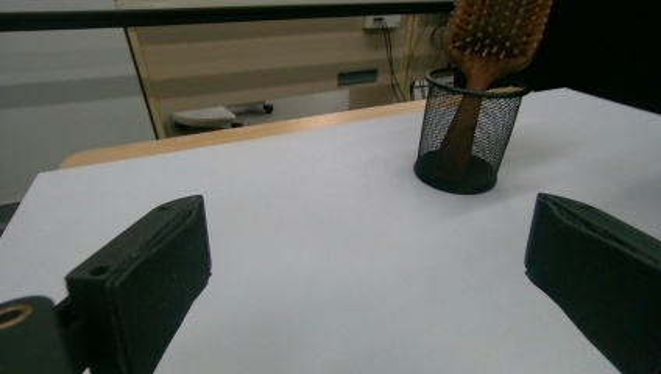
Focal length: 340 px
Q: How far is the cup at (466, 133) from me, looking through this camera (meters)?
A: Estimated at 0.294m.
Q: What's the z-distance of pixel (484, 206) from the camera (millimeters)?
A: 303mm.
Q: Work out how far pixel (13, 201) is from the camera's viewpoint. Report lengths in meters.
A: Around 1.229m.
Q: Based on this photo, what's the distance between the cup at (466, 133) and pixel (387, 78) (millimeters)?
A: 1469mm
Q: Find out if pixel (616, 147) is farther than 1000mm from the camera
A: No
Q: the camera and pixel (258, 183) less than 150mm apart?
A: No
